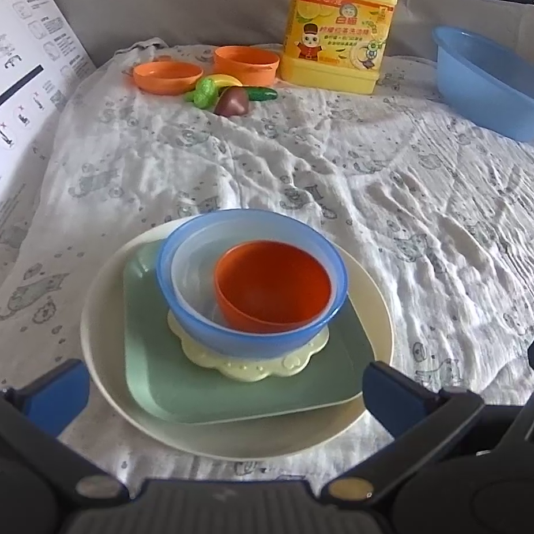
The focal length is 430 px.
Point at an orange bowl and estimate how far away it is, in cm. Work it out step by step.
Pixel: (269, 286)
Endpoints: (214, 286), (331, 286)
Size in the image = 331 − 214 = 117 px
Physical size ≈ 6.6 cm
Distance from the camera = focal length × physical size / size in the image = 430 × 6.6 / 117 = 24.3 cm
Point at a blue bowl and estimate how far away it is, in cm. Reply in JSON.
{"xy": [487, 83], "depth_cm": 50.1}
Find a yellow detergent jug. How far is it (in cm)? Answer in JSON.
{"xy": [342, 7], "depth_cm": 49.8}
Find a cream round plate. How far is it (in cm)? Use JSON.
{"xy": [282, 434], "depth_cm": 20.8}
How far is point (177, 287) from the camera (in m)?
0.22
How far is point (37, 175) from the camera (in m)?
0.43
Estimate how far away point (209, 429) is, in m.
0.21
